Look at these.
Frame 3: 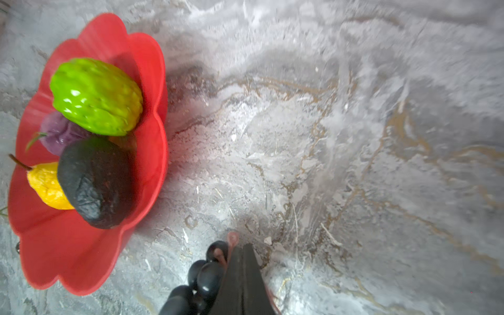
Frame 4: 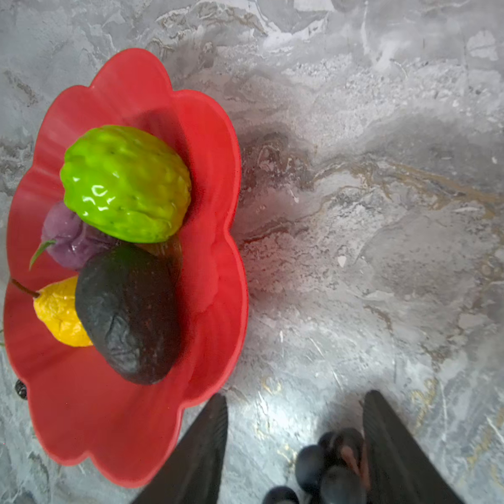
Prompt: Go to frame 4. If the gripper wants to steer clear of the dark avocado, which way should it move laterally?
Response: right

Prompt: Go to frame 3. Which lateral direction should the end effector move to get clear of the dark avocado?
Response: right

